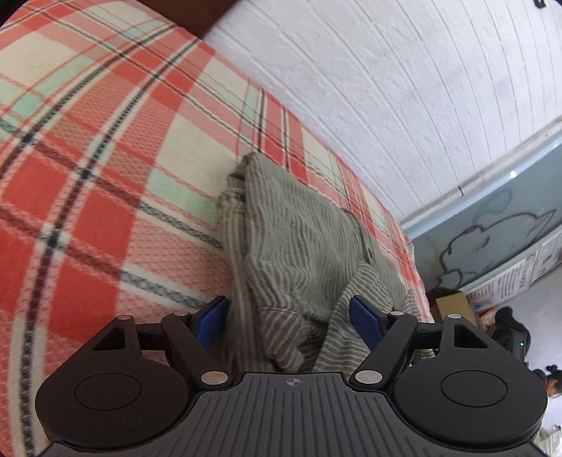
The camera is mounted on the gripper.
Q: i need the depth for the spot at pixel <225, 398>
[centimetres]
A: The spot at pixel <225, 398> sits about 5.4 centimetres away.
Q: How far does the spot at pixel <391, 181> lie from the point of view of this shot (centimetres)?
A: That's 70.8 centimetres.
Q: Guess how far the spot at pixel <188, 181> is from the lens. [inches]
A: 7.4 inches, roughly.
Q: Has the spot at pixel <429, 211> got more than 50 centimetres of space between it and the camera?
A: Yes.
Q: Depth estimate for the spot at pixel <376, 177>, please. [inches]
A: About 27.3 inches.
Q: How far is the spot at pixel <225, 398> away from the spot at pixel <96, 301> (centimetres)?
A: It comes to 8.8 centimetres.
